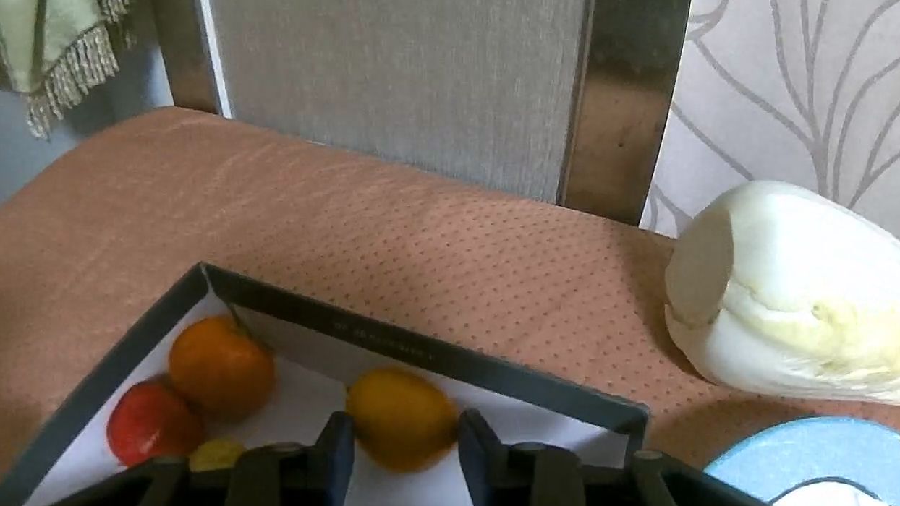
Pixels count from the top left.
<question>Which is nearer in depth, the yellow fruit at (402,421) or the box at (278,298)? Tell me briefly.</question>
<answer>Going with the yellow fruit.</answer>
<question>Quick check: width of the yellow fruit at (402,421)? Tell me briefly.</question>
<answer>37 mm or so.</answer>
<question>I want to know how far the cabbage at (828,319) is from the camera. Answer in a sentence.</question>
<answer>The depth is 143 mm.</answer>
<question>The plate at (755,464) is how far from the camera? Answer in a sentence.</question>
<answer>Its depth is about 141 mm.</answer>
